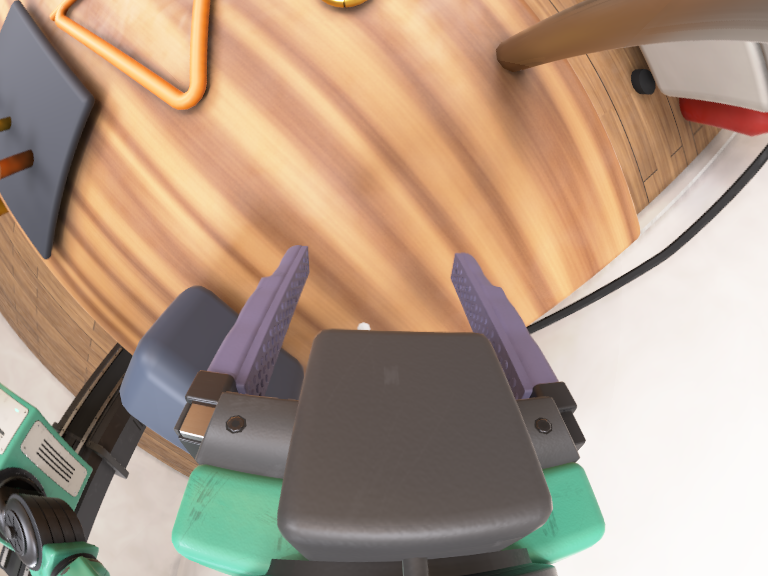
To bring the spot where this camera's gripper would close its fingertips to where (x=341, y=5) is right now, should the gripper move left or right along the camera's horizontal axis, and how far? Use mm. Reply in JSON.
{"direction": "left", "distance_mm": 27}

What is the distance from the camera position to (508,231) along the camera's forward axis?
23.4 cm

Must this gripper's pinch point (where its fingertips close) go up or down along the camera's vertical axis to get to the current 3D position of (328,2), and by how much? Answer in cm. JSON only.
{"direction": "up", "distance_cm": 17.6}

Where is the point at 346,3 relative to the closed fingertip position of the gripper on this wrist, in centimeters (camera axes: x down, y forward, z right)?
(-17.3, -3.2, -2.3)

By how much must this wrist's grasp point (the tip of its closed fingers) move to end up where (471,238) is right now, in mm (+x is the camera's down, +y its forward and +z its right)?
(-26, 69, 72)

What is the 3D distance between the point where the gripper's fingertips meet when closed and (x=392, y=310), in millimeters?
109

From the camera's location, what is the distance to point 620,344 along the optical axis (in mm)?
789

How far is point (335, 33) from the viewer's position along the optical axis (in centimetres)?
15.5

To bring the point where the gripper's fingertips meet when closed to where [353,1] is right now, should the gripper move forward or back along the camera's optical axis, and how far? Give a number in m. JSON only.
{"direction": "back", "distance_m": 0.033}

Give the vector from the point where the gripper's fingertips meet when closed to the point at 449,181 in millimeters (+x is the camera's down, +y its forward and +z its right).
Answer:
(-65, 45, 50)

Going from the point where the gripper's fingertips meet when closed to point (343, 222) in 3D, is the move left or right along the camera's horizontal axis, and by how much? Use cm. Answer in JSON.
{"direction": "left", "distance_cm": 3.0}

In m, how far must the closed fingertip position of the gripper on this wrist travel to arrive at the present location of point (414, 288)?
0.097

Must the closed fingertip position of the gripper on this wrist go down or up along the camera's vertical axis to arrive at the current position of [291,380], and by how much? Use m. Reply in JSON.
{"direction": "down", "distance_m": 0.081}

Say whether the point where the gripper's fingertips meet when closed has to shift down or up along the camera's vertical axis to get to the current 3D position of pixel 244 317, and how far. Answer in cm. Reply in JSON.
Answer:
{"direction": "down", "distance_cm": 2.5}

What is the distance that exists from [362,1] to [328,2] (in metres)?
0.023

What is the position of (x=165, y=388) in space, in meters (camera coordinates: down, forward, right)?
(0.057, 0.134, -0.123)

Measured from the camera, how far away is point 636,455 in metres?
0.531

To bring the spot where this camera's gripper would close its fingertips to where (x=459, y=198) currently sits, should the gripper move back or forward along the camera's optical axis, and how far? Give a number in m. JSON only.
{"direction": "forward", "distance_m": 0.052}
